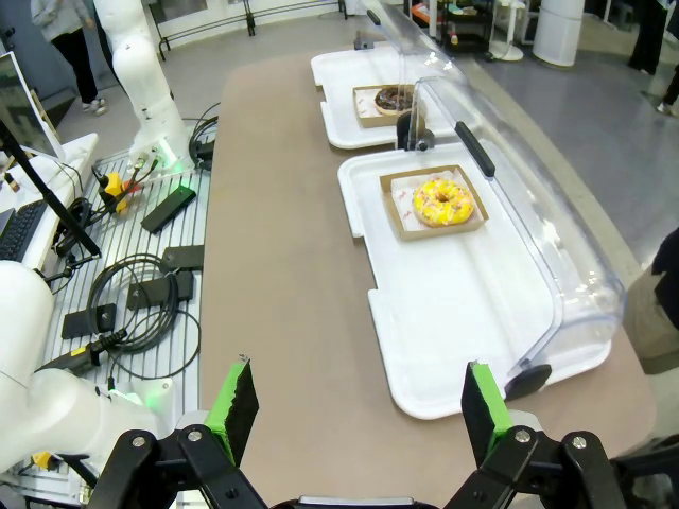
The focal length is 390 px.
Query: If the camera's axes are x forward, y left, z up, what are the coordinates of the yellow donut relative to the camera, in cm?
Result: (58.8, -16.0, 9.8)
